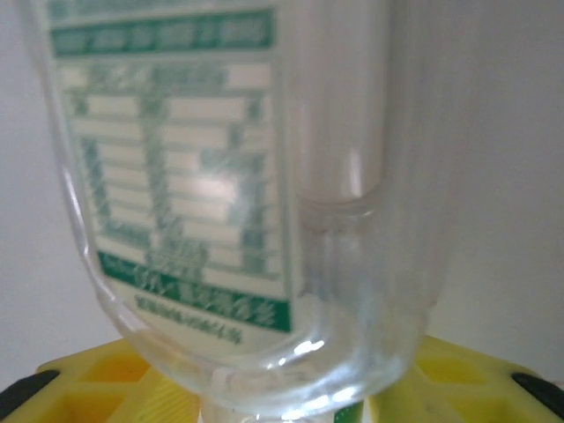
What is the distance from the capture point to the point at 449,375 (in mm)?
71

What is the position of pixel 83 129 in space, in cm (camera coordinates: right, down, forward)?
(-6.8, -2.8, 11.8)

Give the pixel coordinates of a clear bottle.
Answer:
[265,220]

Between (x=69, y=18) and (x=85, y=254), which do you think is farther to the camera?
(x=85, y=254)

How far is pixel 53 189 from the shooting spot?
0.443 feet

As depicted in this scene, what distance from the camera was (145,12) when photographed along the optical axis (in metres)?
0.10

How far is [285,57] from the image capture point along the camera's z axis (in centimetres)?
9.3

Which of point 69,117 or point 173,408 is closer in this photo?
point 173,408

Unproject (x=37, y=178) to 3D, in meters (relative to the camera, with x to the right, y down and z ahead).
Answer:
(-0.097, -0.013, 0.137)

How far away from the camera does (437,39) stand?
2.92 inches

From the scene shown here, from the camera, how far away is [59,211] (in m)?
0.14

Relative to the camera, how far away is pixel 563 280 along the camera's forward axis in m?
0.08

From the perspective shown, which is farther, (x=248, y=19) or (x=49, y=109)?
(x=49, y=109)

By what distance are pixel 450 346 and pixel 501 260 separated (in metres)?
0.03

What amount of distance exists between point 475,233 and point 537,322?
0.03 metres

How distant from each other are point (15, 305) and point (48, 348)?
0.088 ft

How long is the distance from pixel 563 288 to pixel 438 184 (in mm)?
37

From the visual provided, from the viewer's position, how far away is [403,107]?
0.273 feet
